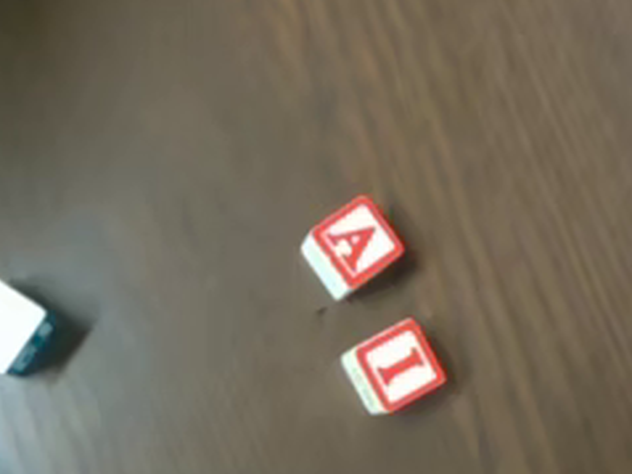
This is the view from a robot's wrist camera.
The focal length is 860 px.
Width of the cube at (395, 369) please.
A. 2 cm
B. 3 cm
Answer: B. 3 cm
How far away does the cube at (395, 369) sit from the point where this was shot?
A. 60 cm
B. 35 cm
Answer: B. 35 cm
